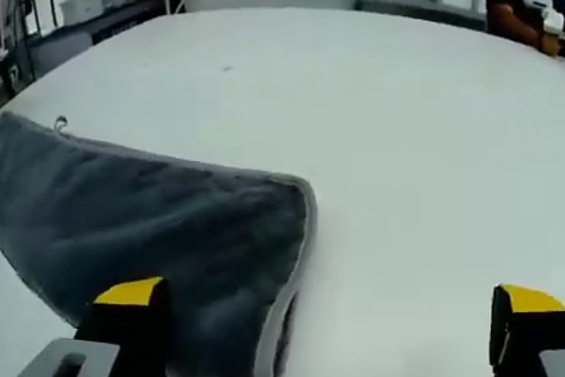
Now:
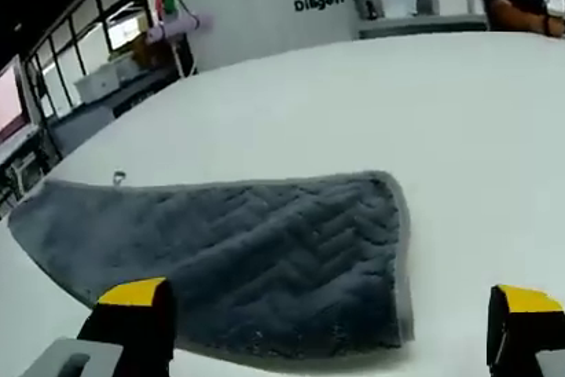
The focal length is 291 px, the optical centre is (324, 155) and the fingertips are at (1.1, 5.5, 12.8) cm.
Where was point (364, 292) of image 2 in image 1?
[235, 327]
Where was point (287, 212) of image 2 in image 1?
[193, 206]
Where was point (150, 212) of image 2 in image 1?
[75, 172]
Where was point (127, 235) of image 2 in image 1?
[49, 195]
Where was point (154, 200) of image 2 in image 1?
[80, 158]
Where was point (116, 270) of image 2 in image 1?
[32, 231]
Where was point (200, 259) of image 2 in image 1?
[100, 240]
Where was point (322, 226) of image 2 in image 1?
[220, 233]
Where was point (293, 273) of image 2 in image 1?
[179, 282]
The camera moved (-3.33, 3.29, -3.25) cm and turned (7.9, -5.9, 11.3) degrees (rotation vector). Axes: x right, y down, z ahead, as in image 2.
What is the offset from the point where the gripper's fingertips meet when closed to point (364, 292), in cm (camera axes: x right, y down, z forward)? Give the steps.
Same point in image 1: (235, 327)
Lens distortion: too large to triangulate
Estimated depth ≈ 12.8 cm
Right of the camera ≈ 1.9 cm
Down from the camera ≈ 6.6 cm
Offset = (right, down, depth) - fingertips = (1.9, 6.6, 12.8) - (1.1, 5.5, 12.8) = (0.8, 1.1, 0.0) cm
Is that point where the fingertips would close? maybe
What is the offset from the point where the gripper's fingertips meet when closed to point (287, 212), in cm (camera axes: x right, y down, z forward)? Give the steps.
Same point in image 1: (193, 206)
Lens distortion: too large to triangulate
Estimated depth ≈ 21.2 cm
Right of the camera = (x - centre x) × depth / focal length = (287 - 324) × 21.2 / 291 = -2.7 cm
Down from the camera = (y - centre y) × depth / focal length = (212 - 155) × 21.2 / 291 = 4.2 cm
Offset = (right, down, depth) - fingertips = (-2.7, 4.2, 21.2) - (1.1, 5.5, 12.8) = (-3.8, -1.3, 8.4) cm
Is that point where the fingertips would close? no
